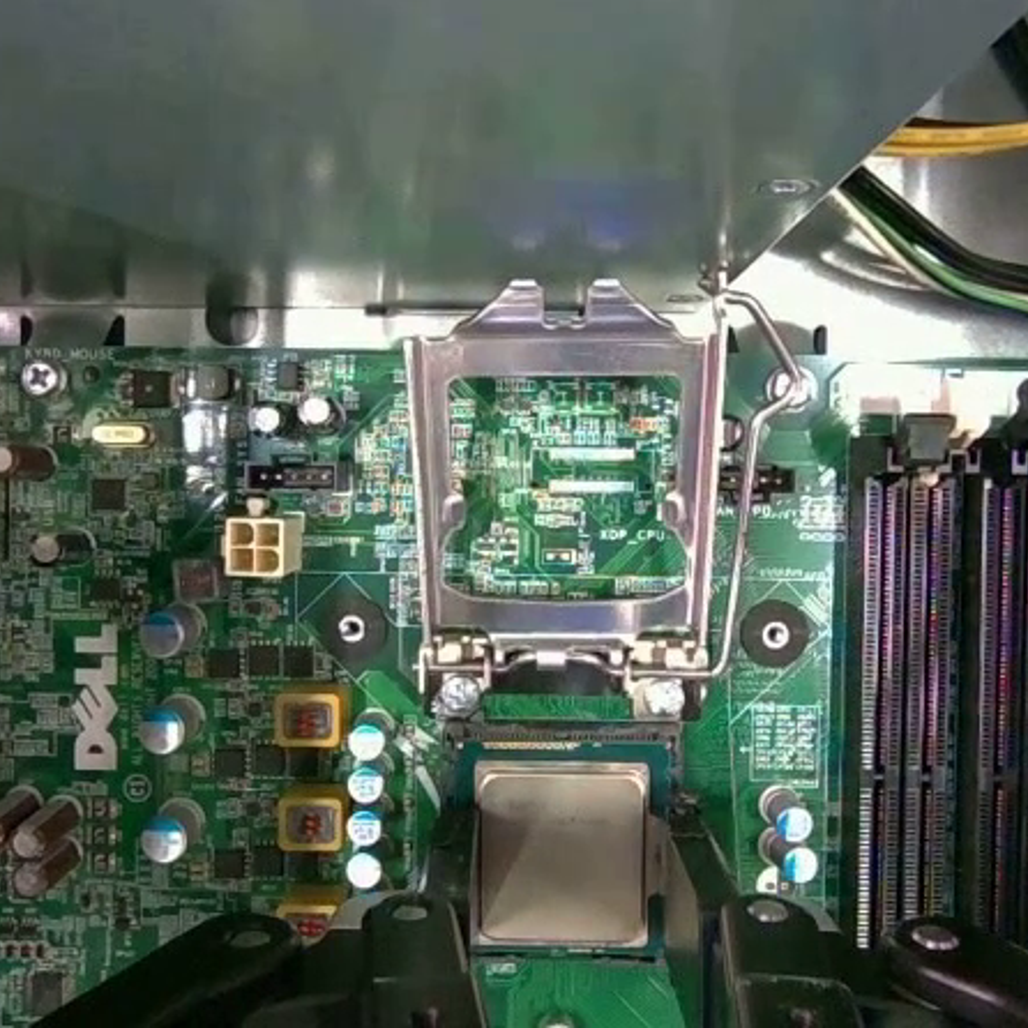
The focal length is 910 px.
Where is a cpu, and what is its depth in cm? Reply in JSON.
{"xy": [561, 849], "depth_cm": 15.6}
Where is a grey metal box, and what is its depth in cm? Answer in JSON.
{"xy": [356, 109], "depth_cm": 7.5}
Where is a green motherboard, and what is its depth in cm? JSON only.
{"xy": [130, 614], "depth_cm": 16.3}
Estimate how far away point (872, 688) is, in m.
0.16
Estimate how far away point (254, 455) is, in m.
0.16
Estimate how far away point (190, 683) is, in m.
0.16
